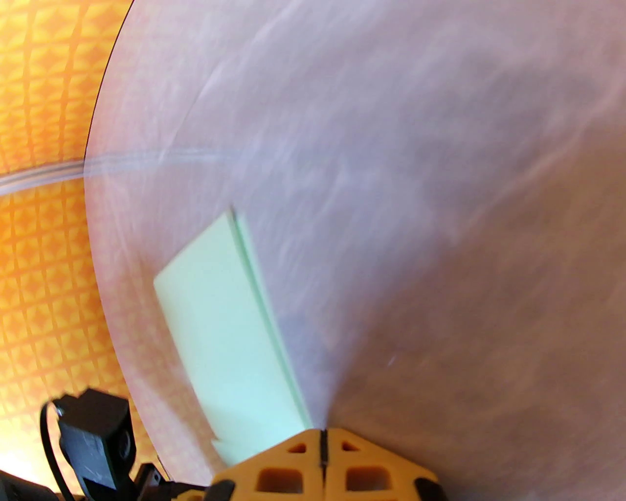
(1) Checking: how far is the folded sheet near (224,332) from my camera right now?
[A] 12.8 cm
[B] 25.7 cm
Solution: [A] 12.8 cm
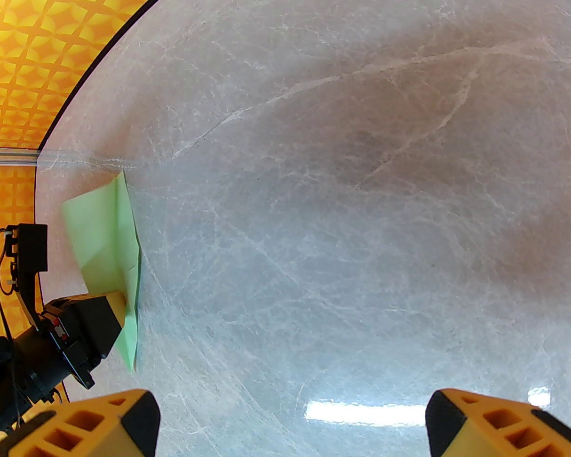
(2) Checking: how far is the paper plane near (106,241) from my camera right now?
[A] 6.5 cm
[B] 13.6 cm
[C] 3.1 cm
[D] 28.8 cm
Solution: [D] 28.8 cm
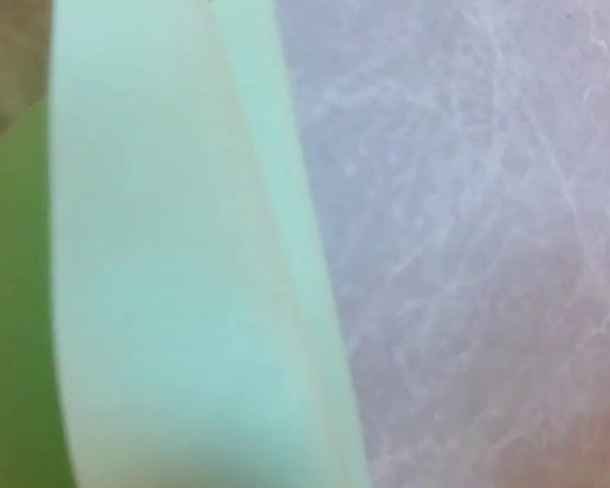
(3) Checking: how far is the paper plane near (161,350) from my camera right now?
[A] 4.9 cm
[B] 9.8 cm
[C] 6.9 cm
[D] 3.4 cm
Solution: [C] 6.9 cm
